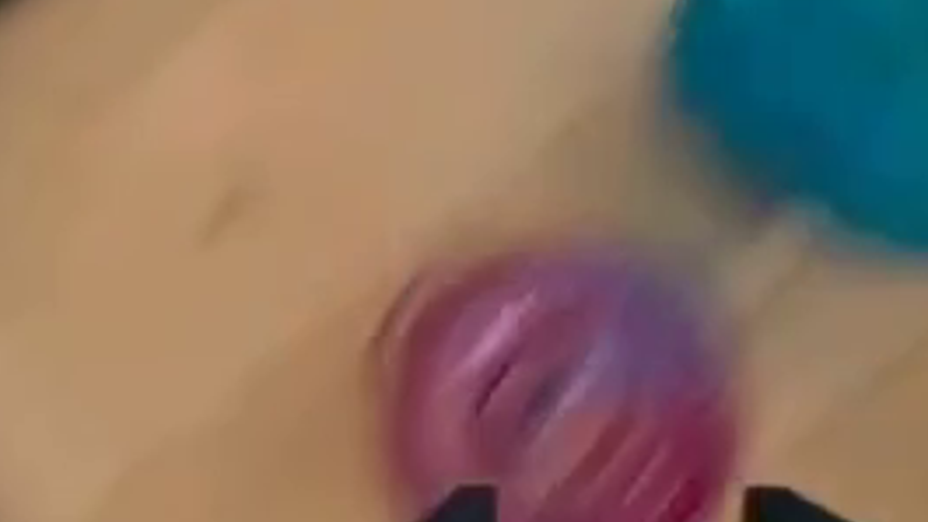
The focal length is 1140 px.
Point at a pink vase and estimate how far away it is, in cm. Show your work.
Pixel: (558, 408)
Endpoints: (383, 418), (737, 418)
Size in the image = 737 − 383 = 354 px
True size ≈ 8.3 cm
Depth = focal length × true size / size in the image = 1140 × 8.3 / 354 = 26.7 cm
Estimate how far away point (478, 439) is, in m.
0.256
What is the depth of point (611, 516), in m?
0.257
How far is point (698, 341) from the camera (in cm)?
26.5
